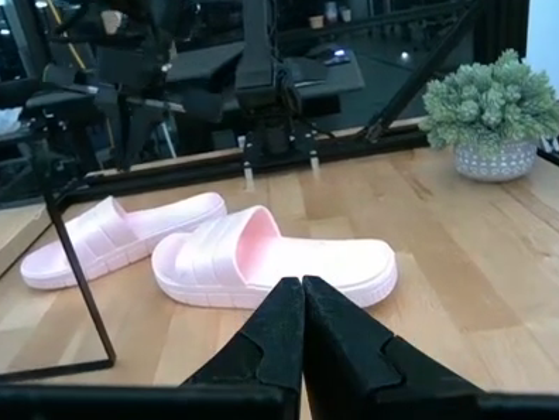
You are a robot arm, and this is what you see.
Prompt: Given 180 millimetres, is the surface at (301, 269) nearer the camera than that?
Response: no

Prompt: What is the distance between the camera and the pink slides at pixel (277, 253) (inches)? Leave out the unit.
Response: 17.3

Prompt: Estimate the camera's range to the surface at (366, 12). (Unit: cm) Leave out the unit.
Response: 276.8

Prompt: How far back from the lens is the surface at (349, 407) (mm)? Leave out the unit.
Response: 66

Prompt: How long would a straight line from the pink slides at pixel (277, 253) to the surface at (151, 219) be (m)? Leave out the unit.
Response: 0.187

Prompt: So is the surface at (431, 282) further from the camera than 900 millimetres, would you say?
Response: no

